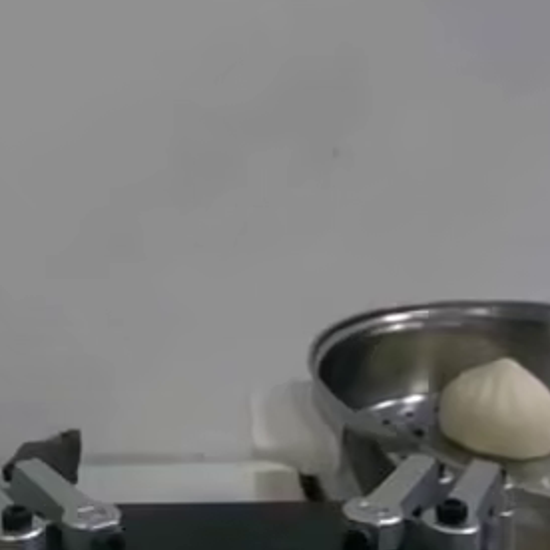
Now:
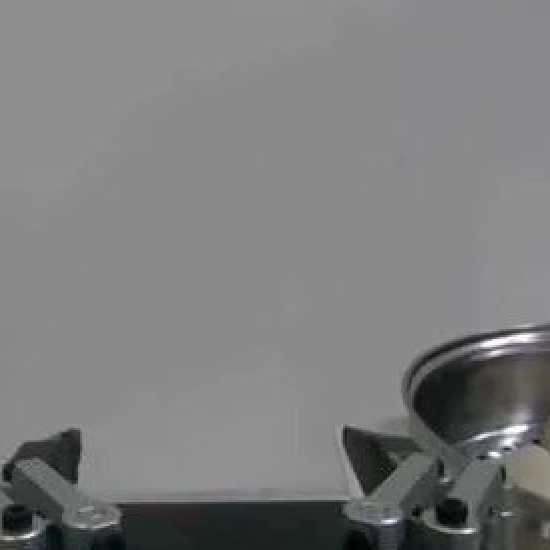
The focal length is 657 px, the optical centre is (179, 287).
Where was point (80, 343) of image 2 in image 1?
[20, 307]
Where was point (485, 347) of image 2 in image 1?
[388, 322]
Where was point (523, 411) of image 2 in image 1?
[420, 381]
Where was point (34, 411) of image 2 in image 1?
out of view
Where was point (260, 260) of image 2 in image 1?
[195, 234]
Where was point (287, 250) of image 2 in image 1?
[222, 225]
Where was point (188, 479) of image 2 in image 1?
[121, 440]
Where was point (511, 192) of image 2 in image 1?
[431, 181]
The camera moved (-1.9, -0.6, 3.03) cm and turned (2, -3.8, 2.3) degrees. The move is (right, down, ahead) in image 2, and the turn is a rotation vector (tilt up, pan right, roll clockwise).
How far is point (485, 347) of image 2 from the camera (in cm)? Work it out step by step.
Match in image 1: (388, 322)
Lens distortion: small
Corrected for the turn = (388, 322) rotated by (-2, 3.8, -2.3) degrees = (439, 337)
Shift in x = 439 − 485 = -46 px
Pixels from centre = 439 − 179 = 260 px
Depth = (focal length × move right − pixels from centre × move ahead) / shift = (657 × (-1.9) − 260 × 3.03) / (-46) = (-1248.3 − 787.8) / (-46) = -2036.1 / (-46) = 44.3 cm
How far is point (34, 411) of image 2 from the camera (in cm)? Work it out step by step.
Match in image 1: out of view, so can't triangulate
Depth by eye ≈ 66.5 cm
